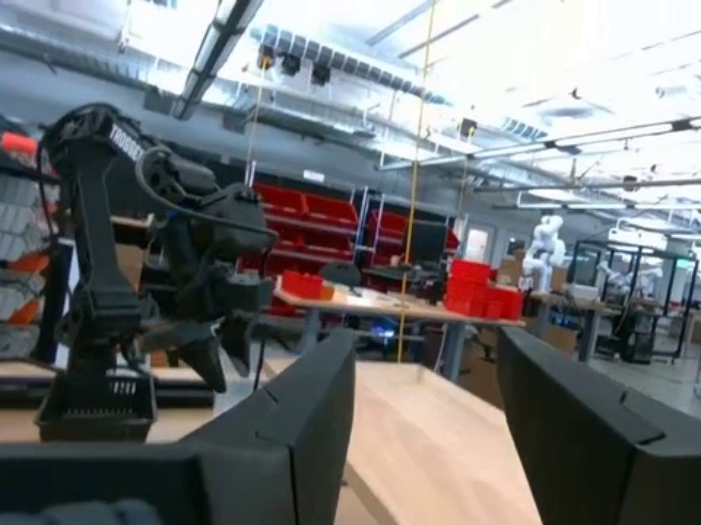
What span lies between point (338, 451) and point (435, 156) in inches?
207.50

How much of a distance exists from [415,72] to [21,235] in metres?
3.303

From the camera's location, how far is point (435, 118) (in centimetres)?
491.8

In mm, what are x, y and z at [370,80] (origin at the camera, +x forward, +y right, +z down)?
(4281, 184, -1653)

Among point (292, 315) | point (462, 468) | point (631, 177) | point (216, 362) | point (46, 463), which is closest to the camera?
point (46, 463)

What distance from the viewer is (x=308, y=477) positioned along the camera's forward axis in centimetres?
6.6

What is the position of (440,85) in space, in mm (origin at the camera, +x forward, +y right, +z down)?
(4475, 864, -1702)

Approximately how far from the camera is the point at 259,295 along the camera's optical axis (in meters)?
0.550

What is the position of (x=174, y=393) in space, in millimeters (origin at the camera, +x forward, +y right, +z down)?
(689, -251, 187)

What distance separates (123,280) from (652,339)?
5.709m

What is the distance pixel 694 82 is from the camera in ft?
12.570

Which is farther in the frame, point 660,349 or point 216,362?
point 660,349

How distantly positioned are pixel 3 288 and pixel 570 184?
489.5 cm

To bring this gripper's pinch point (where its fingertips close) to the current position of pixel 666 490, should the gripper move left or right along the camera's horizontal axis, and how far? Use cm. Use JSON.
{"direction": "right", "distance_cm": 1.8}

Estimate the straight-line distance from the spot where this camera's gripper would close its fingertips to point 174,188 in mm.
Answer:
502

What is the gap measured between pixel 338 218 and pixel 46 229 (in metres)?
2.320

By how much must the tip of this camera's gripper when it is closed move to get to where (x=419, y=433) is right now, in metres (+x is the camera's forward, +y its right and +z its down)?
(0.245, 0.036, 0.111)

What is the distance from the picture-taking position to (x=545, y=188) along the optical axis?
199.03 inches

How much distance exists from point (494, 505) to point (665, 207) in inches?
225.58

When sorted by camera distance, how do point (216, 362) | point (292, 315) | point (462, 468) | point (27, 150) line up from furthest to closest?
point (292, 315), point (27, 150), point (216, 362), point (462, 468)

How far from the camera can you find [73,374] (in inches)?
24.78

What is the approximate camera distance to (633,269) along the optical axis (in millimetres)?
4968

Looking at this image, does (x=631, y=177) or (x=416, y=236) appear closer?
(x=416, y=236)

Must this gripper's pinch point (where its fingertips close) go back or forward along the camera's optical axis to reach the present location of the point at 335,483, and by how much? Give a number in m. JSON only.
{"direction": "back", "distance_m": 0.025}

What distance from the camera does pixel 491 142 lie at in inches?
199.72

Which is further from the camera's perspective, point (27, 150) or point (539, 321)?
point (539, 321)

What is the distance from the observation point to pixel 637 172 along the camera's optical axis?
15.901ft
